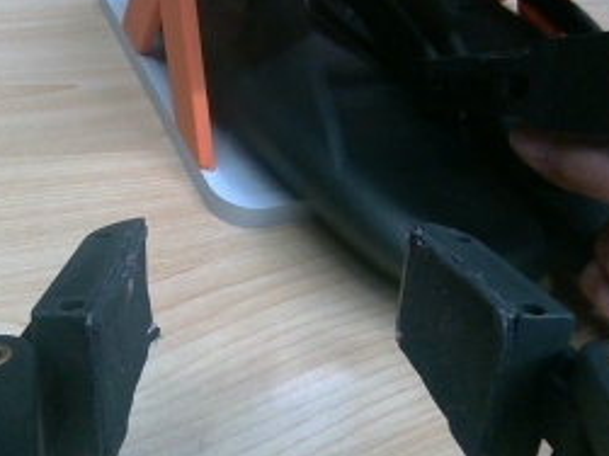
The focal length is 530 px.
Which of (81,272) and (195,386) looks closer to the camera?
(81,272)

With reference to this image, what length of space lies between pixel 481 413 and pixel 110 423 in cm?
5.6

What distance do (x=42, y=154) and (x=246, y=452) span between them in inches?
6.70

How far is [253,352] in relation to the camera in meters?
0.191

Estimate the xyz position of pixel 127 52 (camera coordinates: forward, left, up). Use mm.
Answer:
(315, 109, 108)

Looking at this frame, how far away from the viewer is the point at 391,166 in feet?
0.749

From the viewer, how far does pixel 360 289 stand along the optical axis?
226mm

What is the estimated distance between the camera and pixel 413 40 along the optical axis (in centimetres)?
26.8

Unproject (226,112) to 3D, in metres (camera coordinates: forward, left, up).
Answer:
(0.255, 0.038, 0.056)

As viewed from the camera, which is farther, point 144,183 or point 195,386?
point 144,183

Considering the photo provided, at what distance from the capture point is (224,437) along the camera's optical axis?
0.165m

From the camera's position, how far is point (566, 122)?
0.180 meters

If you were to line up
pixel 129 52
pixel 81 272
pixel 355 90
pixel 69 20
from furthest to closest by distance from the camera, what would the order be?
1. pixel 69 20
2. pixel 129 52
3. pixel 355 90
4. pixel 81 272

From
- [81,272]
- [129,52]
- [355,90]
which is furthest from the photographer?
[129,52]

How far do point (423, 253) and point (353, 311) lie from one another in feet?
0.396

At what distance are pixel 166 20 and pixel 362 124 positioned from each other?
4.15 inches

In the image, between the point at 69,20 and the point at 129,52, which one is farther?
the point at 69,20

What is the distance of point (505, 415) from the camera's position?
80 millimetres

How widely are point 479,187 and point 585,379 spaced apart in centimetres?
17.4

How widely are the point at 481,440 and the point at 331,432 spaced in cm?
10.3

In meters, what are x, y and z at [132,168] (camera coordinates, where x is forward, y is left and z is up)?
(0.247, 0.083, 0.029)

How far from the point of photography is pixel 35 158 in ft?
0.778

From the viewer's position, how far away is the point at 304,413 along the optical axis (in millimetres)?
179
